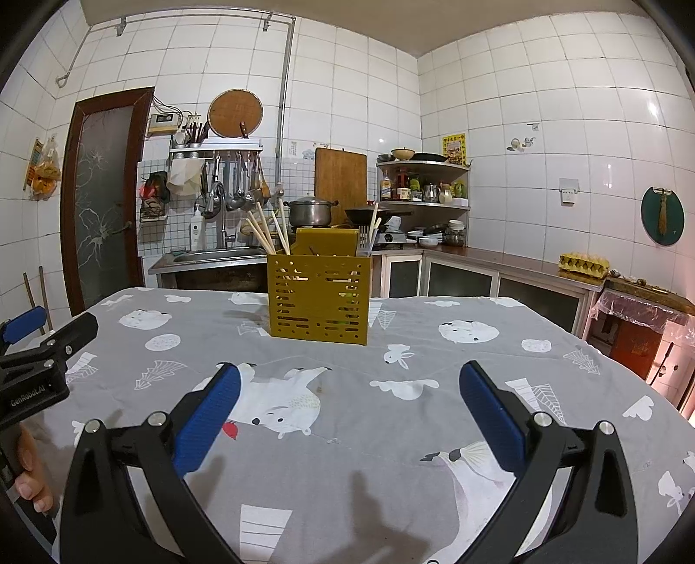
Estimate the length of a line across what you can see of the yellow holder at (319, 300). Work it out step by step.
Real span ≈ 15.0 cm
Edge pixels: (268, 298), (369, 301)
Span in pixels = √((369 - 268)² + (301 - 298)²) = 101 px
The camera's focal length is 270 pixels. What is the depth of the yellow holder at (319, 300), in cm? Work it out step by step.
Distance from the camera = focal length × real span / span in pixels = 270 × 15.0 / 101 = 40.1 cm
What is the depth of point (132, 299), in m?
0.487
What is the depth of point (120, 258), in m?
1.218
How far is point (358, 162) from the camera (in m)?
1.898
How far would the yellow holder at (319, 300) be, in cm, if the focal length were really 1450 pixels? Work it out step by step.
Distance from the camera = focal length × real span / span in pixels = 1450 × 15.0 / 101 = 215.3 cm
